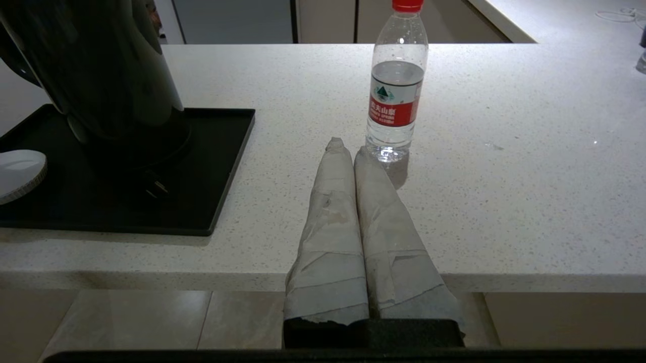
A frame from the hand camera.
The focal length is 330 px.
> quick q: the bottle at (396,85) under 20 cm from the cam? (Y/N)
N
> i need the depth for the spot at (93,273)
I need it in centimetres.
33.8 cm
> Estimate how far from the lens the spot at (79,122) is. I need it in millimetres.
373 mm
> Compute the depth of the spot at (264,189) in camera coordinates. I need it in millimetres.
413 mm
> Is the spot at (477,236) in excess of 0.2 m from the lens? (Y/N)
Y
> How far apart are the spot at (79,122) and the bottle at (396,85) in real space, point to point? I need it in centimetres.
37.1 cm
